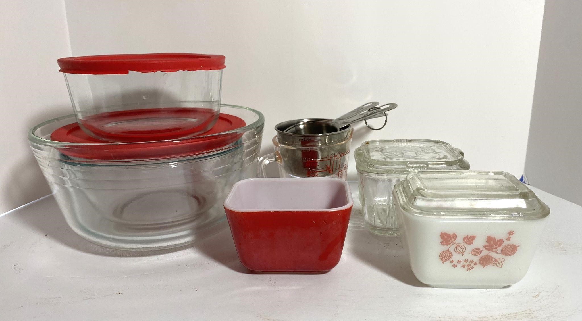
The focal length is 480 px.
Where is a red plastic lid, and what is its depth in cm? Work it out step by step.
Position in the image: (147, 146)
Opposite edges: (57, 148), (241, 136)
Size in pixels = sqrt((241 - 57)^2 + (148 - 136)^2) = 184 px
Actual size ≈ 15.5 cm
Distance = focal length * actual size / size in pixels = 480 * 15.5 / 184 = 40.4 cm
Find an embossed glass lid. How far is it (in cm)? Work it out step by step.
Position in the image: (468, 195)
Opposite edges: (394, 190), (549, 207)
Size in pixels = sqrt((549 - 394)^2 + (207 - 190)^2) = 156 px
Actual size ≈ 12.1 cm
Distance = focal length * actual size / size in pixels = 480 * 12.1 / 156 = 37.2 cm
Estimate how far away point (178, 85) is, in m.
0.431
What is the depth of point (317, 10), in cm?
54.4
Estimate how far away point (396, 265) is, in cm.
40.9
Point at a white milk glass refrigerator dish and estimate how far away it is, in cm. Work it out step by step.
Position in the image: (468, 227)
Opposite edges: (398, 215), (538, 238)
Size in pixels = sqrt((538 - 398)^2 + (238 - 215)^2) = 142 px
Actual size ≈ 10.8 cm
Distance = focal length * actual size / size in pixels = 480 * 10.8 / 142 = 36.5 cm
